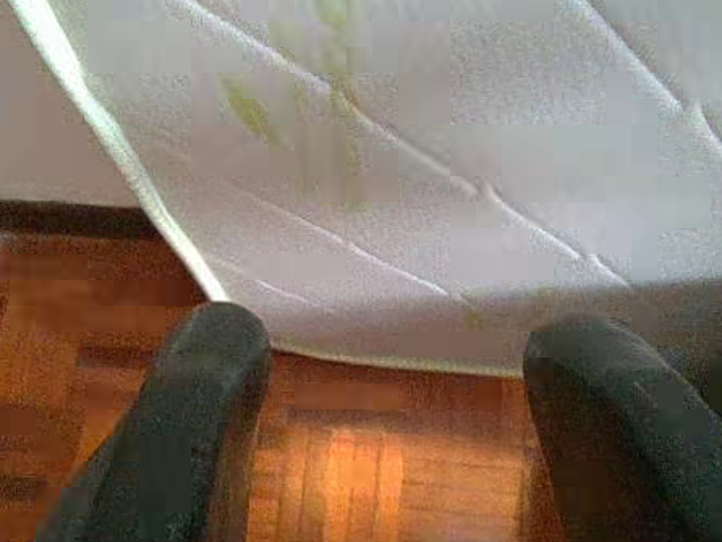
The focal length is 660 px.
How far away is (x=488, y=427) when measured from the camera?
0.681 metres

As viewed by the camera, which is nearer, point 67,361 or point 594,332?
point 594,332

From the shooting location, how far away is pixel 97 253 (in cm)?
79.2

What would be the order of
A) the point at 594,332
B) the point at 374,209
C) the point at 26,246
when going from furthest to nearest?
the point at 26,246 → the point at 374,209 → the point at 594,332

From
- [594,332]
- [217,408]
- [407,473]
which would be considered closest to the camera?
[217,408]

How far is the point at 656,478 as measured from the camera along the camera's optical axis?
0.064 meters

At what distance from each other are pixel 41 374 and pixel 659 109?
700 mm

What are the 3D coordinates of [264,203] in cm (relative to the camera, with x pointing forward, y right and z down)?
(39.0, -5.8, -4.0)

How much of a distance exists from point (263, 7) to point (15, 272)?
0.669 m

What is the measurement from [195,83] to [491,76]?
0.425ft

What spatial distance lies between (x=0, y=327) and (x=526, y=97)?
70.5 cm

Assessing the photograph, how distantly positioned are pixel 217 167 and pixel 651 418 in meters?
0.316

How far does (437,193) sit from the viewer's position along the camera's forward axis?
363 mm

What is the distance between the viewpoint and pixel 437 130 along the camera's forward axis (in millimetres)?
311

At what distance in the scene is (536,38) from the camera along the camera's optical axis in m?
0.254

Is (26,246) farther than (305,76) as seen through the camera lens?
Yes

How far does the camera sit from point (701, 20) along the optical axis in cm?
24.0

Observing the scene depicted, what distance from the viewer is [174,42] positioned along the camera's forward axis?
0.271 meters

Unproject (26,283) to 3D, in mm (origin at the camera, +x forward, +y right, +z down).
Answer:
(781, -406, 16)

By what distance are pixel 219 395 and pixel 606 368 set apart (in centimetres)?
4.7

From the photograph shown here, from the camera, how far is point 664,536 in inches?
2.45

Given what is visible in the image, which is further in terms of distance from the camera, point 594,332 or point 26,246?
point 26,246

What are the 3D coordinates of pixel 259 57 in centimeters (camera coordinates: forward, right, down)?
(27.5, -4.2, -8.9)
